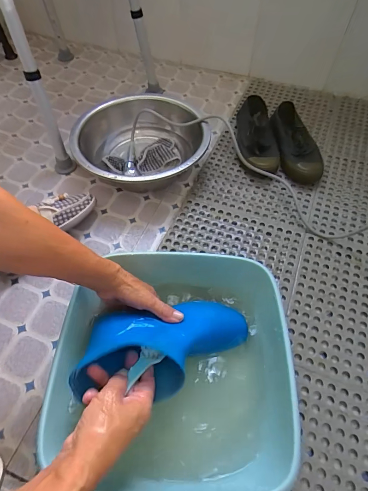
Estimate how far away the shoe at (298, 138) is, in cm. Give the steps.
Edges: (276, 108), (314, 184)
True span parallel to the image plane ≈ 22.0 cm
Apparent span = √((314 - 276)² + (184 - 108)²) = 85 px
Focal length ≈ 310 px
Distance = focal length × true span / apparent span = 310 × 22.0 / 85 = 80.2 cm
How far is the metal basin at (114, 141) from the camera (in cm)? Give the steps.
Edges: (68, 140), (210, 140)
True span parallel to the image plane ≈ 35.1 cm
Apparent span = 210 - 68 = 142 px
Distance = focal length × true span / apparent span = 310 × 35.1 / 142 = 76.6 cm
